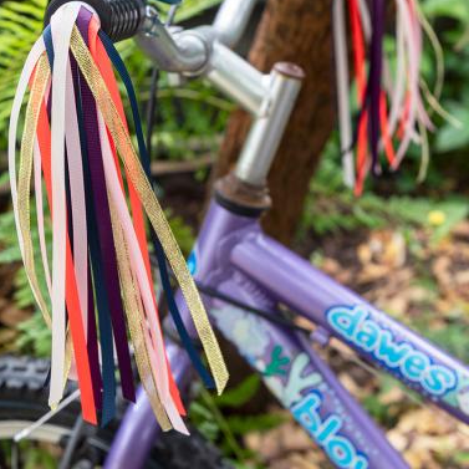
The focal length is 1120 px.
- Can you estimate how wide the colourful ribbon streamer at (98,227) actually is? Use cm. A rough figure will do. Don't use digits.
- eight centimetres
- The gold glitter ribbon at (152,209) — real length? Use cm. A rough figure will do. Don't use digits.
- twenty-one centimetres
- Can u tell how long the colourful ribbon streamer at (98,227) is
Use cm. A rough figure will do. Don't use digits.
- twenty-four centimetres
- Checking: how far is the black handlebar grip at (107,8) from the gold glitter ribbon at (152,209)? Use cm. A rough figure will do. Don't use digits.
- eleven centimetres
